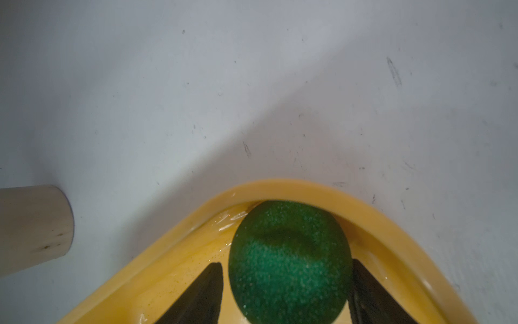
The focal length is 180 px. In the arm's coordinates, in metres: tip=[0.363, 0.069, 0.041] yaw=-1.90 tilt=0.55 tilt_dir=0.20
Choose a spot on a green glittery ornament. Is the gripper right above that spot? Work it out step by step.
Green glittery ornament: pixel (290, 261)
Spot straight below the gripper: (269, 270)
Error right in the image: about 0.016 m
Error up in the image: about 0.018 m
Image right, in the arm's axes = (cos(yaw), sin(yaw)) = (cos(-1.90), sin(-1.90)) = (-0.323, -0.946)
Image up, in the arm's axes = (-sin(yaw), cos(yaw)) = (0.946, -0.323)
Move = error right * image right + error up * image up = 0.016 * (-0.323, -0.946) + 0.018 * (0.946, -0.323) = (0.012, -0.021) m
Goal = tip + move = (0.363, 0.069) + (0.012, -0.021) = (0.375, 0.048) m
Length of the move = sqrt(0.012^2 + (-0.021)^2) = 0.024 m
Lined up (within 0.02 m)? 0.024 >= 0.02, so no
